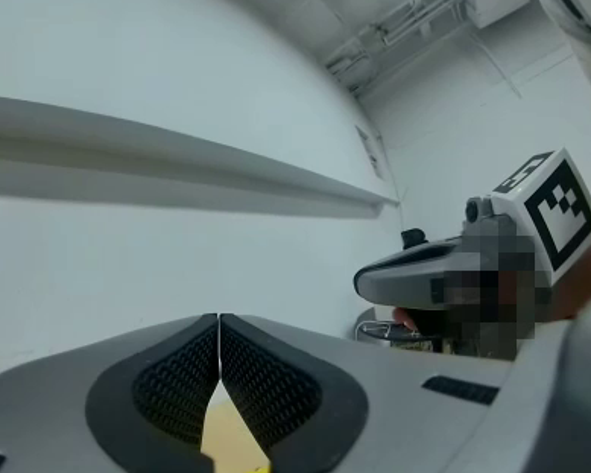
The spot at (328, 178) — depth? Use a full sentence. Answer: The spot at (328, 178) has a depth from the camera of 1.221 m.
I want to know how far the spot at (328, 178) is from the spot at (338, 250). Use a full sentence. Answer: The vector from the spot at (328, 178) to the spot at (338, 250) has a length of 0.441 m.
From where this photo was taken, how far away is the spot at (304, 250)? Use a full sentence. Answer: In camera coordinates, the spot at (304, 250) has a depth of 1.131 m.
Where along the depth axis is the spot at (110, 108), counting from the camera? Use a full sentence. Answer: The spot at (110, 108) lies at roughly 0.332 m from the camera.
